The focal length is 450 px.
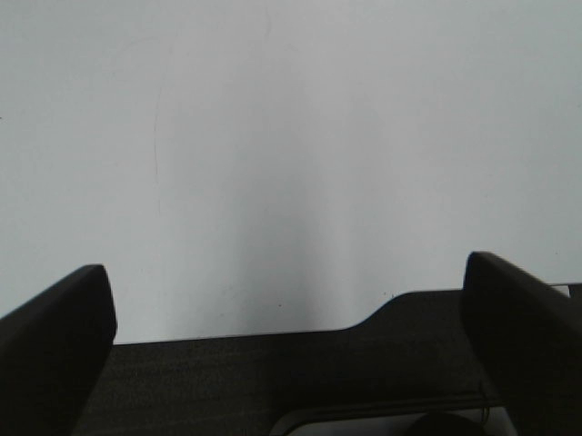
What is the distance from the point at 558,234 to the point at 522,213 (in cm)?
3.2

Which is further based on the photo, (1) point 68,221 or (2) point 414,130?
(2) point 414,130

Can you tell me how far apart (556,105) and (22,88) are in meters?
0.433

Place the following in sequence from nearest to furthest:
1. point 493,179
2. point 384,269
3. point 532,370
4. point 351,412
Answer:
1. point 532,370
2. point 384,269
3. point 493,179
4. point 351,412

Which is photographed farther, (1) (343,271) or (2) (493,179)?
(2) (493,179)

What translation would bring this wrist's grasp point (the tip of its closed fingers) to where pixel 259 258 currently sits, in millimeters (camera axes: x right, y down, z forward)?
(-21, 12, 203)

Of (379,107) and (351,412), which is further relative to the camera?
(351,412)

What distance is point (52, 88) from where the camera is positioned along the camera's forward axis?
1.116 feet

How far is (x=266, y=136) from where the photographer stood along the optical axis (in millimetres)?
352

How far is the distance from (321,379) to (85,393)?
2.705 feet

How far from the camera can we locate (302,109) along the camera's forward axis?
14.28 inches

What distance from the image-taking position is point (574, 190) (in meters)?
0.372

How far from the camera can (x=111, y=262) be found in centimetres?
30.9

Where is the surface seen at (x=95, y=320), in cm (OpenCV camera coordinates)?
(-4.7, 3.0, 11.0)

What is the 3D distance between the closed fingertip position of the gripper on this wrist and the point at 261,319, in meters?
0.198

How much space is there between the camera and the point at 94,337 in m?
0.109

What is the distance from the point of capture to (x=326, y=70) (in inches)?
14.78

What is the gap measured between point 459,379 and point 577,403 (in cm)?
91.0

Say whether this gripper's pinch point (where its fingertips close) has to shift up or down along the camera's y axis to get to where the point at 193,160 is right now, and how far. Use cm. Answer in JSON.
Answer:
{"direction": "up", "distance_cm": 6.0}

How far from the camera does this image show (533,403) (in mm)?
95

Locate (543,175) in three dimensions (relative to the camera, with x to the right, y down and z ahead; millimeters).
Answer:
(209, -18, 372)

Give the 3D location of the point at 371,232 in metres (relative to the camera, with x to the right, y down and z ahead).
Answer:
(0.062, 0.026, 0.340)

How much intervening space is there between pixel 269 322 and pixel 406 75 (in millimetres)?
233

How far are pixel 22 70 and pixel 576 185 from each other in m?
0.447

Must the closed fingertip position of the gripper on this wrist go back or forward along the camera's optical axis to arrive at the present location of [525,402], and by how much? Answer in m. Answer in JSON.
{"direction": "back", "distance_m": 0.023}

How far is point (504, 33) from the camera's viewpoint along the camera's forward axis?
407 millimetres

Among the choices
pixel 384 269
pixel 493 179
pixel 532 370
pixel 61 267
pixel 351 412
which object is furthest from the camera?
pixel 351 412
